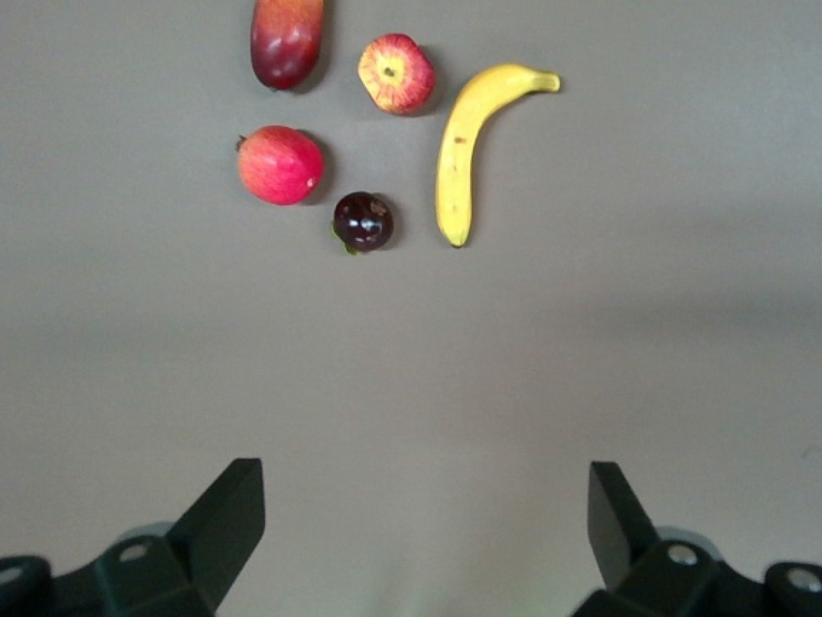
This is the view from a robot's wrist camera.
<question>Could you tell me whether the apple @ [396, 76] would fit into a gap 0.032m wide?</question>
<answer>No</answer>
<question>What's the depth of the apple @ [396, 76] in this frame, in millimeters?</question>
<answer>498mm</answer>
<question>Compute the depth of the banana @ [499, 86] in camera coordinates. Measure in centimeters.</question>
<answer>52.0cm</answer>
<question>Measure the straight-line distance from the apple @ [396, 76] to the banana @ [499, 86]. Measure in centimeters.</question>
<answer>9.7cm</answer>
